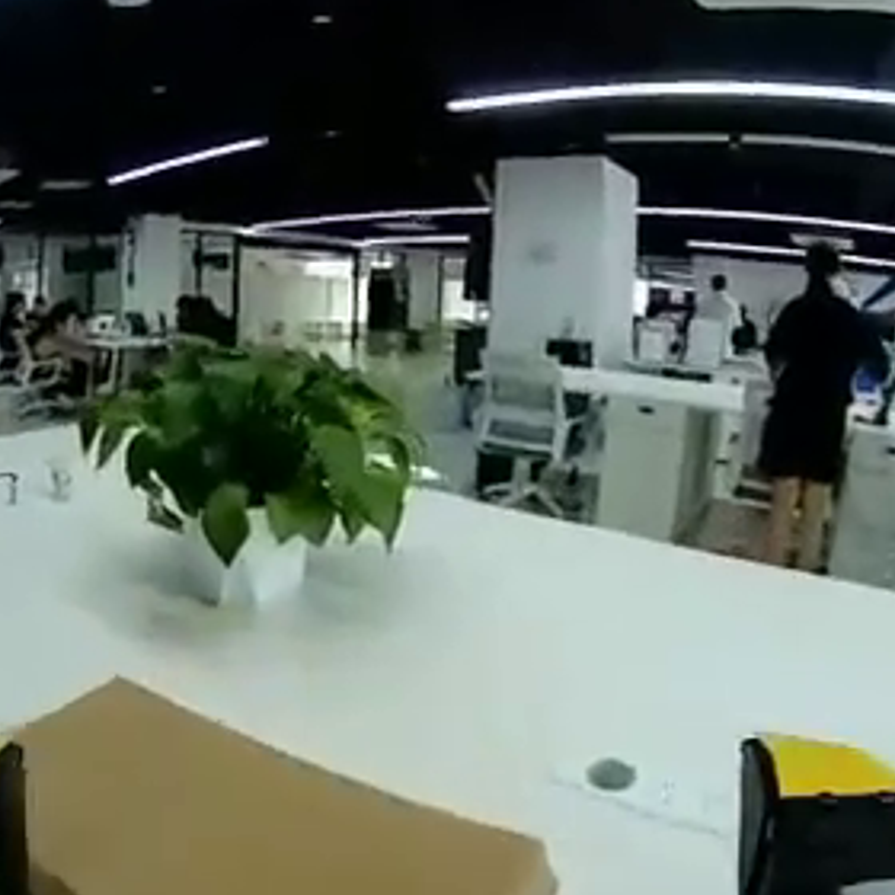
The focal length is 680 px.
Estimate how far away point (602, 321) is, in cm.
538.5
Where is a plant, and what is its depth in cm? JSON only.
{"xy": [254, 449], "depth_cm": 66.0}
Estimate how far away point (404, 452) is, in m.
0.749
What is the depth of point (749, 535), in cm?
276.1
